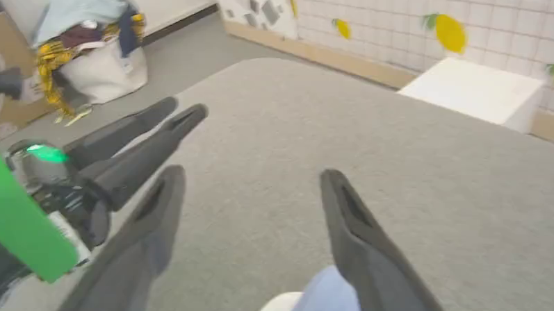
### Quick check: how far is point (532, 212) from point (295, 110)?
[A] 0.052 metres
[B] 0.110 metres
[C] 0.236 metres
C

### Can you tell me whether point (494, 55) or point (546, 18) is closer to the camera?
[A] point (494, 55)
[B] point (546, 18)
B

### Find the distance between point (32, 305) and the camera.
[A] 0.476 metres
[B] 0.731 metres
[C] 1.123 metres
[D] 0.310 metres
D

